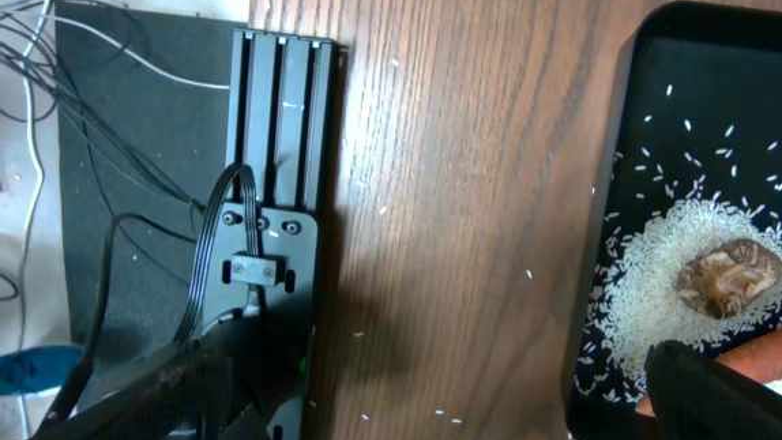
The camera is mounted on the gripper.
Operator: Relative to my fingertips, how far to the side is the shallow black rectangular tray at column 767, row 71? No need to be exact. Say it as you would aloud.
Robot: right: twenty centimetres
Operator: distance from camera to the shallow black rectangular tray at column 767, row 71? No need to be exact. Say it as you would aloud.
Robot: twenty-seven centimetres
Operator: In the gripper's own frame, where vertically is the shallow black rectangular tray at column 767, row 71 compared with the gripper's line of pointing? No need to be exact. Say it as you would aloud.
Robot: up: three centimetres
